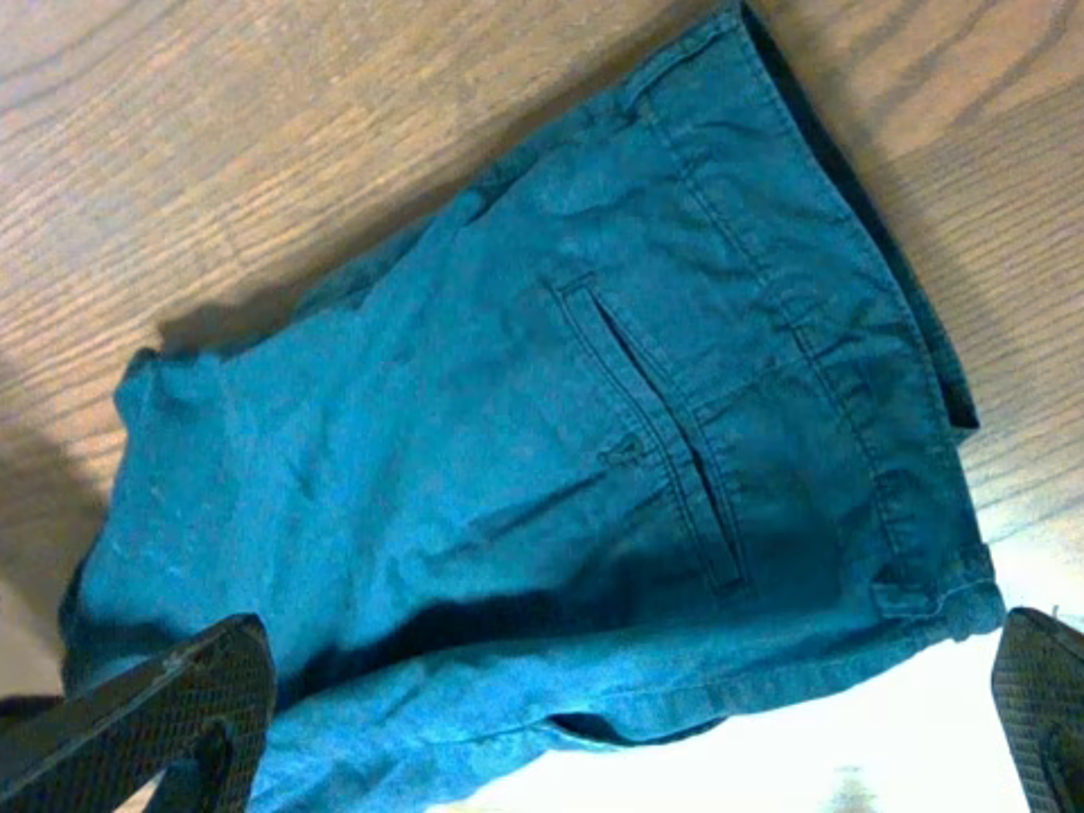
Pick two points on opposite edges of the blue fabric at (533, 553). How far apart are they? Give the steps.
Real size ≈ 25.6 cm
Edge pixels: (359, 259), (646, 742)
Size in pixels = √((646 - 359)² + (742 - 259)²) = 562 px
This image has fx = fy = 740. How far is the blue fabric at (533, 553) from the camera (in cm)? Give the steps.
Distance = focal length · real size / size in pixels = 740 · 25.6 / 562 = 33.7 cm
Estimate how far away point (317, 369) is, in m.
0.350
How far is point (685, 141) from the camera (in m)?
0.285
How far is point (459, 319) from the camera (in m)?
0.330
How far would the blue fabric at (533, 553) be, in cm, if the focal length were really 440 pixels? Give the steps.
Distance = focal length · real size / size in pixels = 440 · 25.6 / 562 = 20.0 cm
